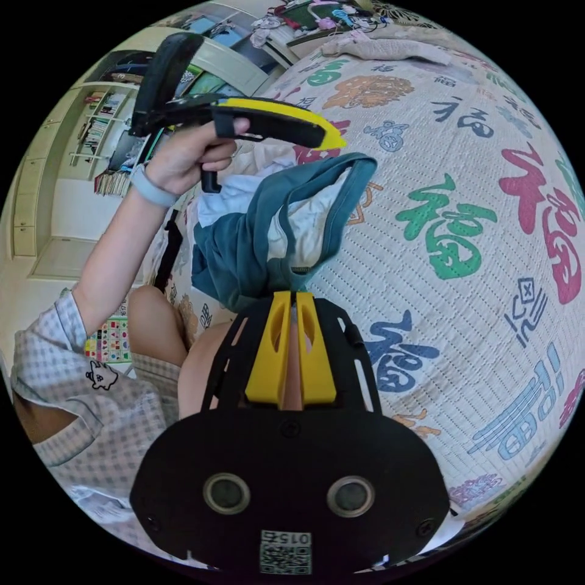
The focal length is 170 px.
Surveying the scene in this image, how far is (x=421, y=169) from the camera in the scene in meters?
0.141

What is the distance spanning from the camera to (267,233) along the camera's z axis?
0.773 ft

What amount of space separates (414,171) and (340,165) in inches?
3.92

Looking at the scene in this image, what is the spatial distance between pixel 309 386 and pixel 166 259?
0.816 meters

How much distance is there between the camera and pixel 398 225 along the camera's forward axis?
0.532 ft

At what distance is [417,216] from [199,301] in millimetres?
522

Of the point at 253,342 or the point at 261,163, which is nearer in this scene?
the point at 253,342

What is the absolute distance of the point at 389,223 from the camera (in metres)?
0.169

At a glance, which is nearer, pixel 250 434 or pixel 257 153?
pixel 250 434

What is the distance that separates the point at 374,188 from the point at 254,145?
380mm

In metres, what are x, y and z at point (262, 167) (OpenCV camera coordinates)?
(-0.068, -0.282, 0.309)

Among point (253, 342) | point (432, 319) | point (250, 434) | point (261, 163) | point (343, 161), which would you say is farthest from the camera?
point (261, 163)

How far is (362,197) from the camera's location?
0.622 feet

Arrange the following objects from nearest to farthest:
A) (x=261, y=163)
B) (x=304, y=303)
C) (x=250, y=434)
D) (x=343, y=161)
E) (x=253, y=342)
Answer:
(x=250, y=434) < (x=253, y=342) < (x=304, y=303) < (x=343, y=161) < (x=261, y=163)

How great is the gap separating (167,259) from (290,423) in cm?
82.3

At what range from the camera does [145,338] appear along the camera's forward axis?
0.383 m

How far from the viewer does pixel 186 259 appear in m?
0.548

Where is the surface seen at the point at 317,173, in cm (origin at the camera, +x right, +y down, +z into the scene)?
(3.5, -17.4, 20.4)

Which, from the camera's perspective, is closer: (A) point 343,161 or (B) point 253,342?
(B) point 253,342

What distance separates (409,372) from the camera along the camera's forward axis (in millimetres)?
154

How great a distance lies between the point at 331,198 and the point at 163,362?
555mm

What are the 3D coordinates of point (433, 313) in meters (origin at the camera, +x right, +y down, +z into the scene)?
(0.147, 0.018, 0.143)

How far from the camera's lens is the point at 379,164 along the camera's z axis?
0.576 ft
